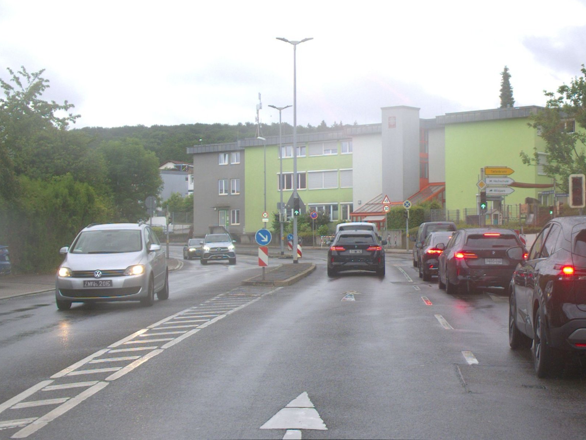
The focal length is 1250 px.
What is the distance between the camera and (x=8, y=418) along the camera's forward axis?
9245 mm

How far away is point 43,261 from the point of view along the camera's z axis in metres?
41.3

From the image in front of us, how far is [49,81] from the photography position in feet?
246

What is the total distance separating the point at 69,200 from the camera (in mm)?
43058

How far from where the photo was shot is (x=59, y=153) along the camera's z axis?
5647cm

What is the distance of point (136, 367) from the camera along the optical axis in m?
12.4

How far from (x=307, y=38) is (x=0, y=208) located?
2463cm

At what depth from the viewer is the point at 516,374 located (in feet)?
41.4

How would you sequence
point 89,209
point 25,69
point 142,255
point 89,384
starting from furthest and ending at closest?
point 25,69
point 89,209
point 142,255
point 89,384

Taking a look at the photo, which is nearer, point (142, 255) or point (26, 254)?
point (142, 255)

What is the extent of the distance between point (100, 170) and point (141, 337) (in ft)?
139

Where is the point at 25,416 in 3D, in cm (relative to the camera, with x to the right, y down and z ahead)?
(-197, 144, 927)

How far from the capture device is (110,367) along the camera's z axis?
1252 centimetres

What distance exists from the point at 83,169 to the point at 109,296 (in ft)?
112

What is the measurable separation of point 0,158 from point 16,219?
78.0 inches

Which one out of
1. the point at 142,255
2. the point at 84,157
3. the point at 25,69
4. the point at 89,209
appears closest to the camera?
the point at 142,255

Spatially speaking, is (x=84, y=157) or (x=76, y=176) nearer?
(x=76, y=176)

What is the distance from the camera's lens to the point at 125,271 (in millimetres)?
23137

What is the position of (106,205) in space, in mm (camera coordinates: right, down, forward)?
(-7505, -573, 50568)

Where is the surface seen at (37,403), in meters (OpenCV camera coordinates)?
(-2.08, 1.49, 10.27)

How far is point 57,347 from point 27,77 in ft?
202

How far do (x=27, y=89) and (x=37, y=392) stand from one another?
65.9 metres
